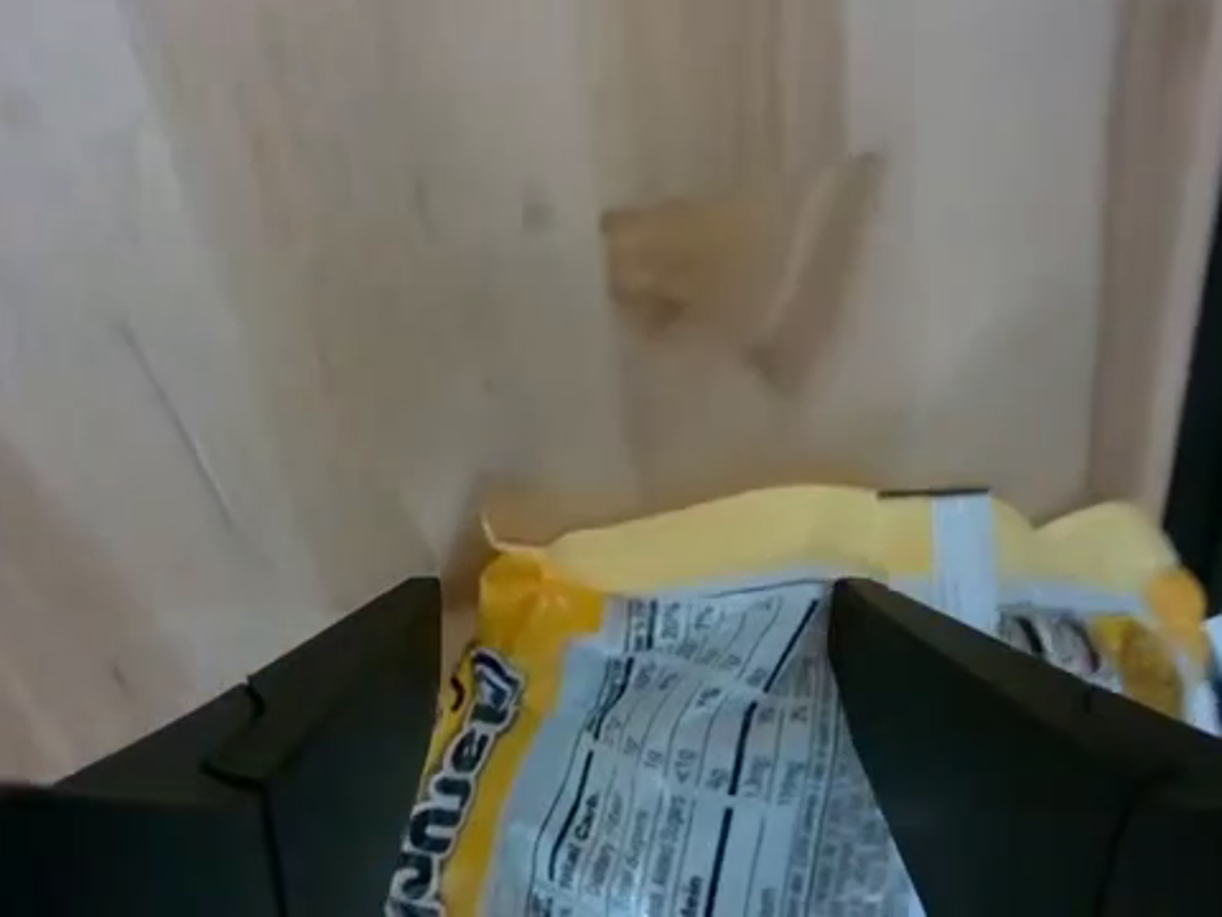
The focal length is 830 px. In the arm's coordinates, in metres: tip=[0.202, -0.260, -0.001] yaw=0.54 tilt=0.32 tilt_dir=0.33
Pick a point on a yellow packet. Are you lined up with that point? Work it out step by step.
Yellow packet: pixel (770, 714)
Where the gripper would land: (646, 609)
Offset right in the picture ≈ 0.011 m
Offset up in the picture ≈ -0.008 m
Picture right, in the arm's axes = (cos(yaw), sin(yaw)) = (cos(0.54), sin(0.54)) = (0.858, 0.514)
Picture up, in the arm's axes = (-sin(yaw), cos(yaw)) = (-0.514, 0.858)
Move = offset right × picture right + offset up × picture up = 0.011 × (0.858, 0.514) + (-0.008) × (-0.514, 0.858) = (0.014, -0.001) m
New position = tip + move = (0.202, -0.260) + (0.014, -0.001) = (0.216, -0.261) m
Distance to move = √(0.014² + (-0.001)²) = 0.014 m
Lined up (within 0.02 m)? 0.014 < 0.02, so yes
